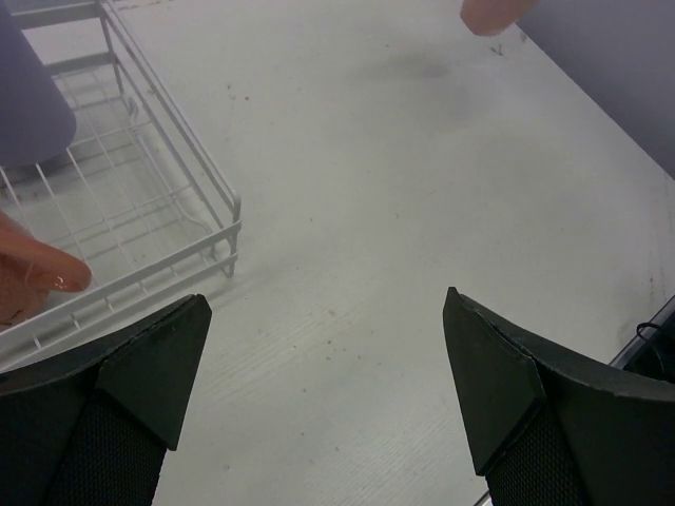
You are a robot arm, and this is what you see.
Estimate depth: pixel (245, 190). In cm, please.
44.1 cm
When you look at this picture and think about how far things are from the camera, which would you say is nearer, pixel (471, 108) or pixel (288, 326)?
pixel (288, 326)
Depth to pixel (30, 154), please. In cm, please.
34.0 cm
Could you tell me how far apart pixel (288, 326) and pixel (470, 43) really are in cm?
56.3 cm
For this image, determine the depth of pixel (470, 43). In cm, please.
66.7 cm
